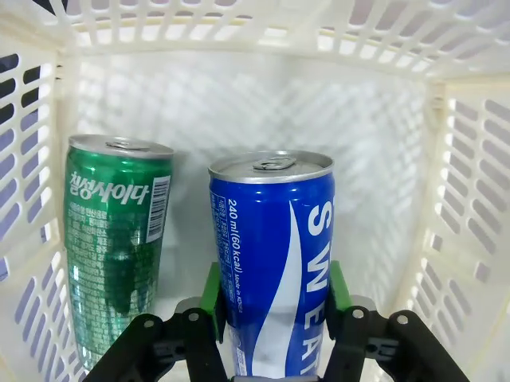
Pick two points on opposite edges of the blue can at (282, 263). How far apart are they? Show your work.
Real span ≈ 4.4 cm
Edge pixels: (220, 267), (330, 261)
Apparent span = √((330 − 220)² + (267 − 261)²) = 110 px
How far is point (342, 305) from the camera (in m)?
0.106
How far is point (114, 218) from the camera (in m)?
0.109
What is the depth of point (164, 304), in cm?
17.4
